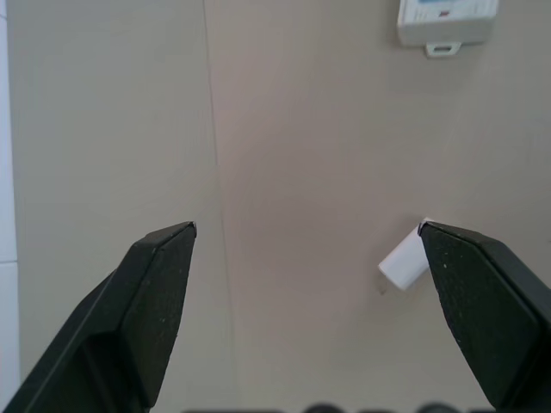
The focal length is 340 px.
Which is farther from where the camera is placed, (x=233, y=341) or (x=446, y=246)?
(x=233, y=341)

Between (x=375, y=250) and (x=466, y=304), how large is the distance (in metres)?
0.166

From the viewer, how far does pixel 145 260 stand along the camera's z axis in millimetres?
71

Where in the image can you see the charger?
(402, 260)

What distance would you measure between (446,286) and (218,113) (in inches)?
10.56

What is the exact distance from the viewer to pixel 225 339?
296 mm

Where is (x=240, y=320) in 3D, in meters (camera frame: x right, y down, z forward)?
(-0.030, 0.095, 0.289)

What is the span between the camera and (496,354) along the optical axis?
6.8 cm

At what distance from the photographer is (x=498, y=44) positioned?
21.8 cm

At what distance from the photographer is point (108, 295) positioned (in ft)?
0.207

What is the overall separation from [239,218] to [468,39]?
0.698 ft

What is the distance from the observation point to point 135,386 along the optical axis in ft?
0.213

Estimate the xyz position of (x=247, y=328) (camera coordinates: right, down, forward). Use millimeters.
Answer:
(-24, 101, 286)

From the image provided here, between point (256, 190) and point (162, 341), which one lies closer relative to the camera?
point (162, 341)

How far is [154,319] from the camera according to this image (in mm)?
69

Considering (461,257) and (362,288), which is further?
(362,288)

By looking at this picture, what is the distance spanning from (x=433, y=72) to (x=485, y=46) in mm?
33

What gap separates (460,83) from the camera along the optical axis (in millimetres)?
229
